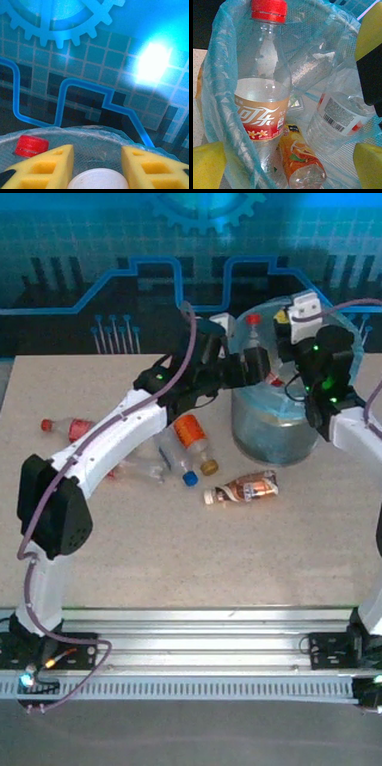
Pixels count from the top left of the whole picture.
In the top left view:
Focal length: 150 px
Q1. Could you estimate how far the white cap seen at (x=97, y=180) is from the fingertips of the gripper? No need to be exact. Tell me briefly.
A1. About 2 cm from the white cap seen at (x=97, y=180).

